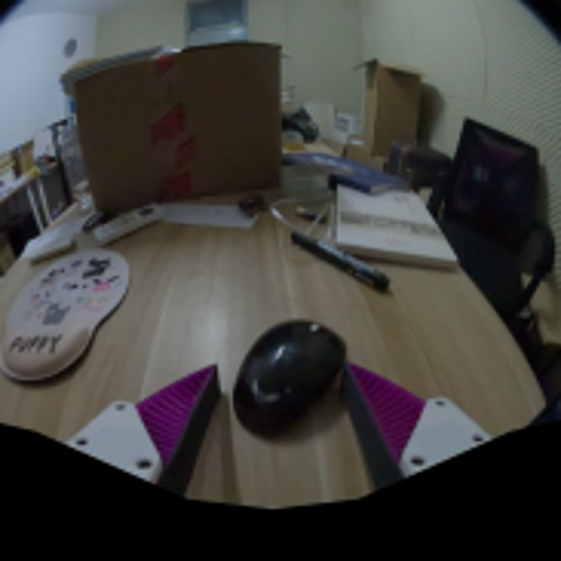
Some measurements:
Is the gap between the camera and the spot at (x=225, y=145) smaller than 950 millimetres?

Yep

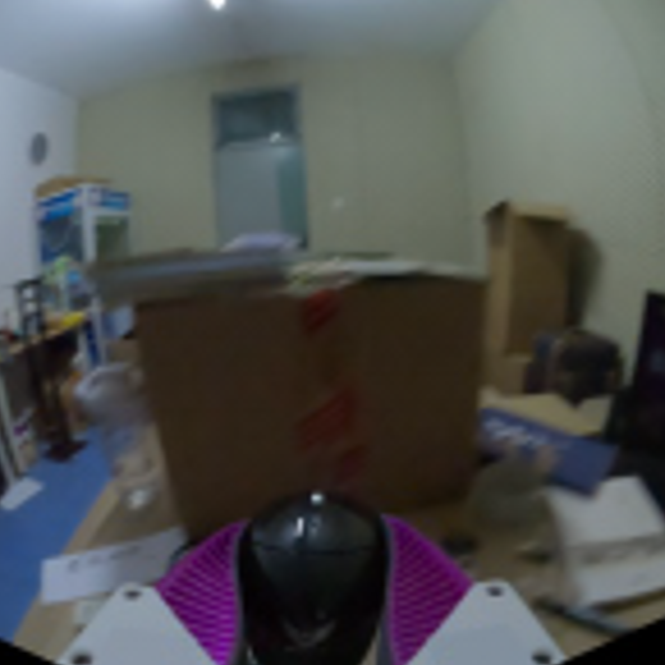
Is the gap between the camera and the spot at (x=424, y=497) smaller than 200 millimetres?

Nope

